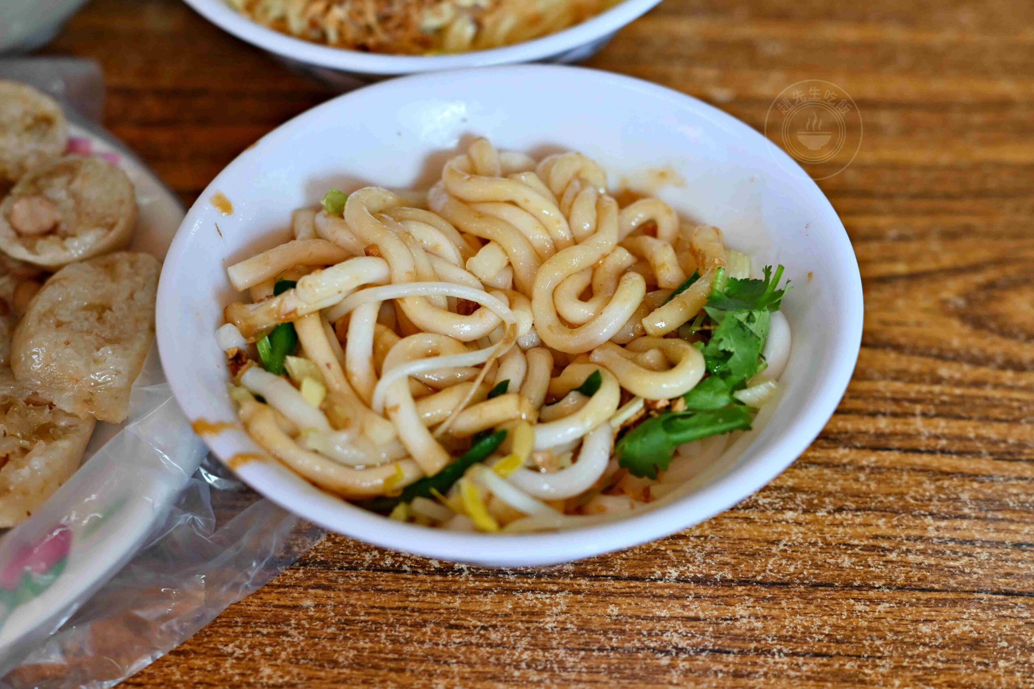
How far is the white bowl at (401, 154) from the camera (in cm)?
50.3
